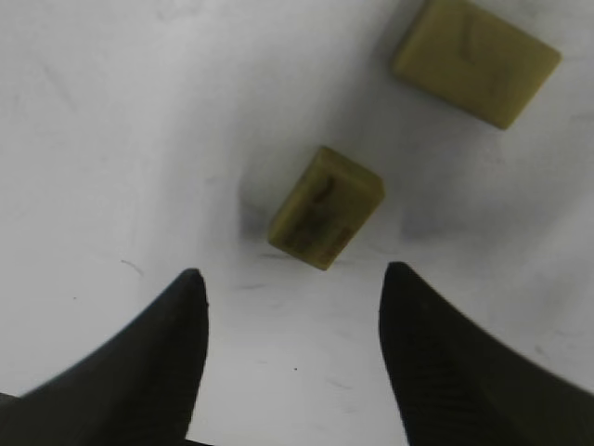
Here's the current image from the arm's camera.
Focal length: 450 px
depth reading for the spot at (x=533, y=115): 0.125 m
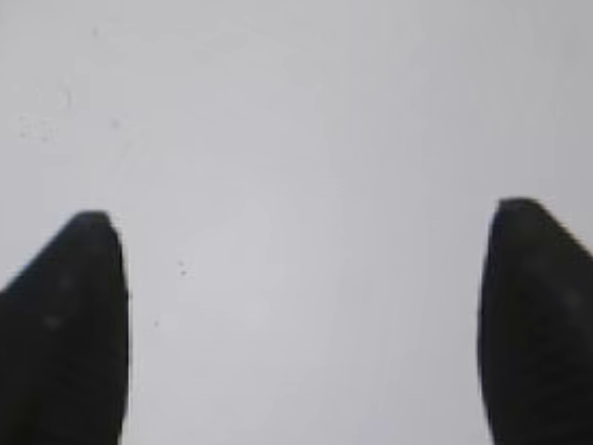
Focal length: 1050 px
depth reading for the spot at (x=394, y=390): 0.351 m
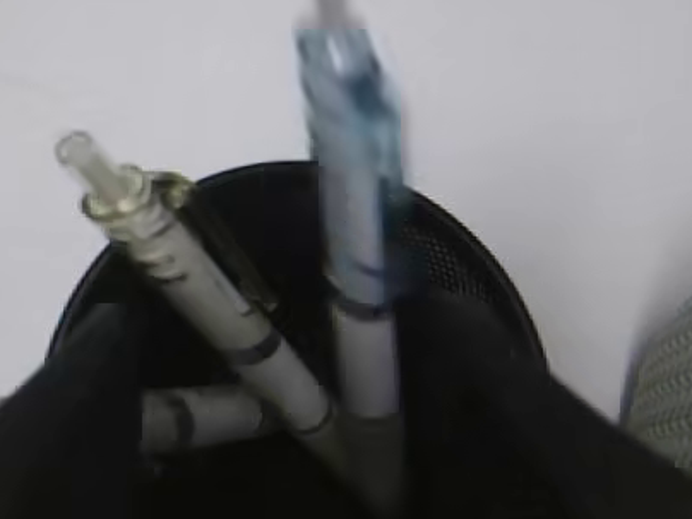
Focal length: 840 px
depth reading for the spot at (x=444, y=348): 0.113 m
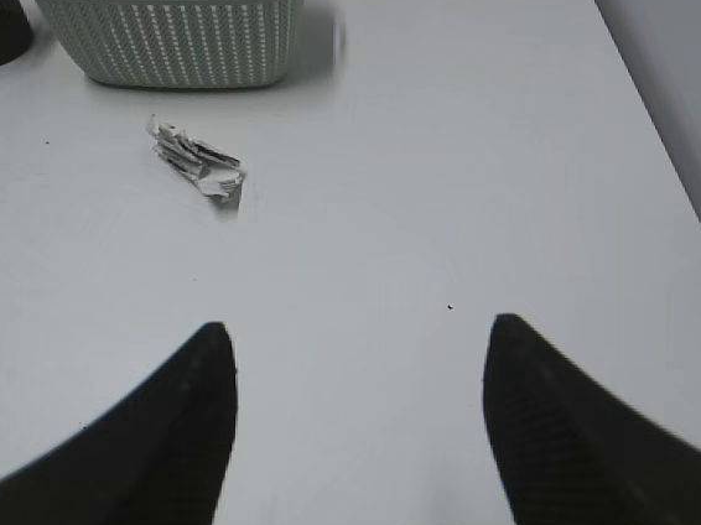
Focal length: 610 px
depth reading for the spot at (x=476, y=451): 0.329 m
